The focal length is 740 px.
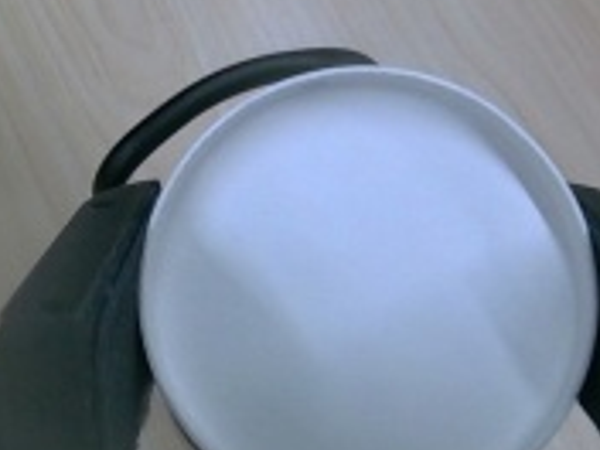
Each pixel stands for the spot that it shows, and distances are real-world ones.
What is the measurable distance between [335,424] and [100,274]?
3.0cm

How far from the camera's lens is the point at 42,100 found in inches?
11.37

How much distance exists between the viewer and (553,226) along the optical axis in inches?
3.34

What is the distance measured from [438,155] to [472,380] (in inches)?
1.00

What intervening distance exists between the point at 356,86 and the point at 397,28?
0.723ft

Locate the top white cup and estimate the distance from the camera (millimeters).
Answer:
(366, 311), 83 millimeters

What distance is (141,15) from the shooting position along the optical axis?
0.297 m

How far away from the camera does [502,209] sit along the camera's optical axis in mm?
85

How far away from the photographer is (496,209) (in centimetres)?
8.5

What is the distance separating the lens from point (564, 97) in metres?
0.288

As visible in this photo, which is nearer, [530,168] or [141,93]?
[530,168]

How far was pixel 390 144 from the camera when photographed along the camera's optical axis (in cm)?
8.6

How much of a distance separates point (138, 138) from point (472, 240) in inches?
3.49

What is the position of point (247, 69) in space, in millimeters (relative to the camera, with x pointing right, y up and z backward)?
(-11, 33, -154)

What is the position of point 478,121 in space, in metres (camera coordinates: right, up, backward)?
(0.021, 0.012, -0.086)

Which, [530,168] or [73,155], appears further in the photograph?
[73,155]

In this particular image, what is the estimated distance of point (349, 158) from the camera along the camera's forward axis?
0.085 metres
